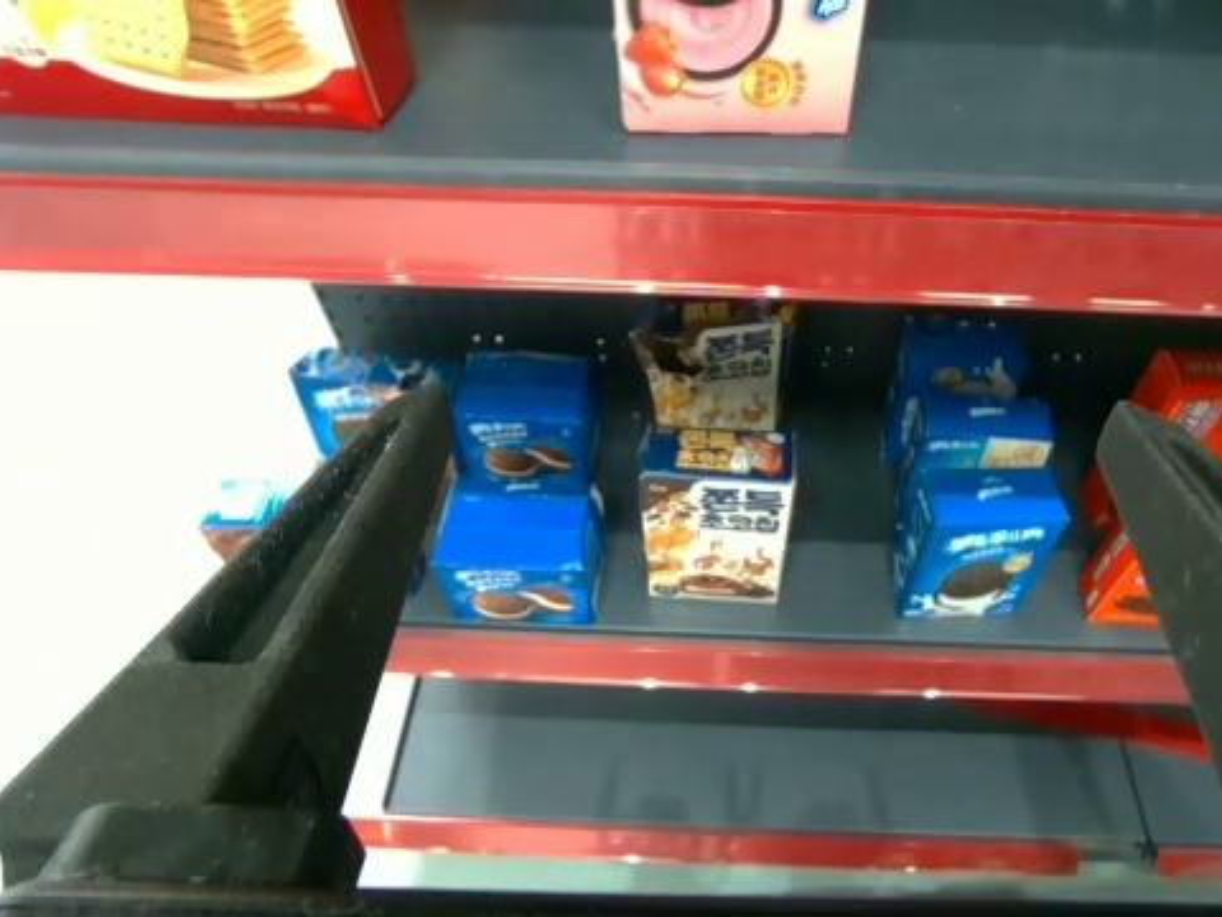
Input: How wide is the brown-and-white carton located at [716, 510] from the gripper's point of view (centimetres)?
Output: 10.3 centimetres
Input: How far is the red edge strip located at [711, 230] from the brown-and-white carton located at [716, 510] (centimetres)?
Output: 29.7 centimetres
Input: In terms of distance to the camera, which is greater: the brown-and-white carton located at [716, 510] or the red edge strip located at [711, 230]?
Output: the brown-and-white carton
